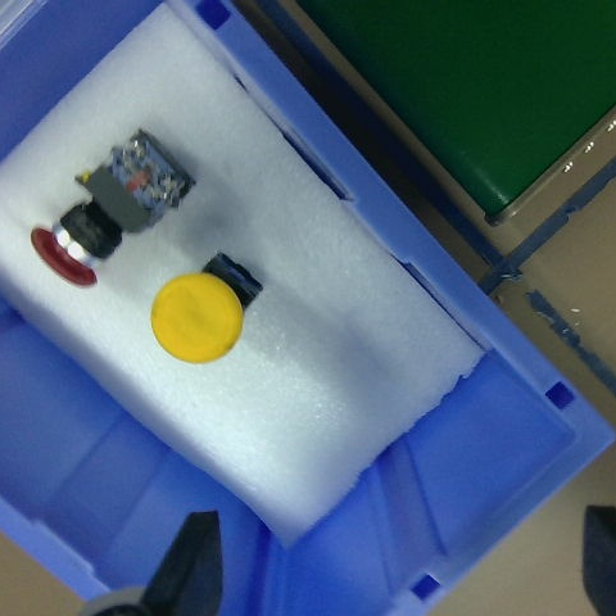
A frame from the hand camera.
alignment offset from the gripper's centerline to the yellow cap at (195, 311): 3.2 inches left and 1.8 inches up
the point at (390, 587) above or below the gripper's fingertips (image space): below
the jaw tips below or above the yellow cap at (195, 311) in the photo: below
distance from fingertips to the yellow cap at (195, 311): 5.4 inches
